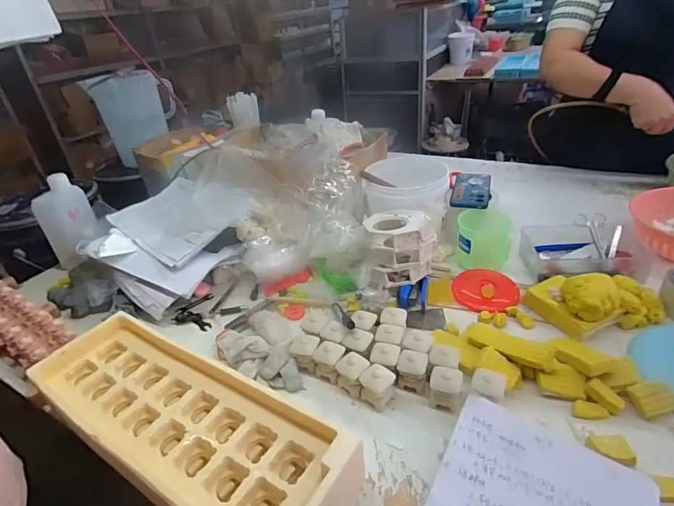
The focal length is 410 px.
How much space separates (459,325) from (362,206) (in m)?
0.31

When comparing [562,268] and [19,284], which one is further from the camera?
[19,284]

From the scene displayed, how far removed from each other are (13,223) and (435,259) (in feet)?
3.46

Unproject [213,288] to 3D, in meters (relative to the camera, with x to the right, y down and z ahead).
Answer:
(-0.257, 0.075, 0.848)

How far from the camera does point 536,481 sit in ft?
1.48

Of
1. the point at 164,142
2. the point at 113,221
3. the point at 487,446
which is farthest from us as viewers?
the point at 164,142

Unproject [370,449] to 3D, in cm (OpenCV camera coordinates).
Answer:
(4.3, 25.2, 52.4)

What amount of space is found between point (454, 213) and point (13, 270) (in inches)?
44.81

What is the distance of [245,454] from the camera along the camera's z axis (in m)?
0.49

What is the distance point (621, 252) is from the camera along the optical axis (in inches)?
31.18

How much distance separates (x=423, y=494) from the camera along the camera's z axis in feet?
1.54

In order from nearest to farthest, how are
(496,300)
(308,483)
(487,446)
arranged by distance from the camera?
(308,483)
(487,446)
(496,300)

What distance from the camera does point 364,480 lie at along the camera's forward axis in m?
0.49

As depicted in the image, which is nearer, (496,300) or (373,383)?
(373,383)

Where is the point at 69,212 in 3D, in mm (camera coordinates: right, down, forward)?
(-608, -93, 926)

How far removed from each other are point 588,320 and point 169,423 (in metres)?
0.61

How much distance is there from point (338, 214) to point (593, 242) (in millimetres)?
502

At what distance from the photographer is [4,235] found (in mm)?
1032

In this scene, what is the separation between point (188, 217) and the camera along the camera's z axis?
859 millimetres

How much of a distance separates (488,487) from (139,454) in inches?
15.63

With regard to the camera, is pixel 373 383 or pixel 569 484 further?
pixel 373 383

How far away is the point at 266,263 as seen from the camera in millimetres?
780

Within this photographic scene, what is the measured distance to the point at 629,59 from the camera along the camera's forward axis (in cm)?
100.8
